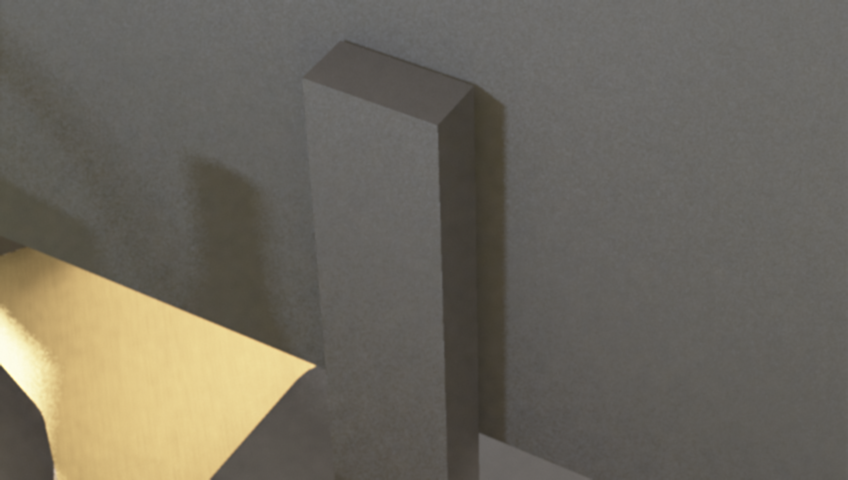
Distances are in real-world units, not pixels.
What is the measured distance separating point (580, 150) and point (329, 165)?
0.094 metres

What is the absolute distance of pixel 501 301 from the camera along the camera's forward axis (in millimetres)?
819

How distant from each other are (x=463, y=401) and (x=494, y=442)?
0.153m

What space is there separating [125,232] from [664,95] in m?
0.295

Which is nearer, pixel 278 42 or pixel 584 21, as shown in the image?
pixel 584 21

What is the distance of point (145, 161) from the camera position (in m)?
0.883

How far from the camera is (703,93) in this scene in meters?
0.704

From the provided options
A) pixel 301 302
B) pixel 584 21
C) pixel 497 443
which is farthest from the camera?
pixel 497 443

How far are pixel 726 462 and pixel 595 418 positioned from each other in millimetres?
55

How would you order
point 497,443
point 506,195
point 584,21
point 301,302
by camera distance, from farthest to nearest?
point 497,443 > point 301,302 > point 506,195 > point 584,21

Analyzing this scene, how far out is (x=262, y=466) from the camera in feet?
3.242

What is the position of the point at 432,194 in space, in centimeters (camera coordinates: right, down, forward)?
(0.3, -1.6, 76.2)

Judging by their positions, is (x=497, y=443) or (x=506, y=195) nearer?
(x=506, y=195)

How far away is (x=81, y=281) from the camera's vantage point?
1099 millimetres

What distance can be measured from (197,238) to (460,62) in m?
0.188

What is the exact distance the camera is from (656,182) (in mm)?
739

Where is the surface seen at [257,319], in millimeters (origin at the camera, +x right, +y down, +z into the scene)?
(-70, 33, 908)

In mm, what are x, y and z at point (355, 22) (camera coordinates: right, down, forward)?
(-24, -77, 769)

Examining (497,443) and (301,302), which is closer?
(301,302)

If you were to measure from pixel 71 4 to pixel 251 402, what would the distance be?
0.844 feet

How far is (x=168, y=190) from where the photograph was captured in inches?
34.90

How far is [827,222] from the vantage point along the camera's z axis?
0.709m

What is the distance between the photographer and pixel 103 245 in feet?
3.066
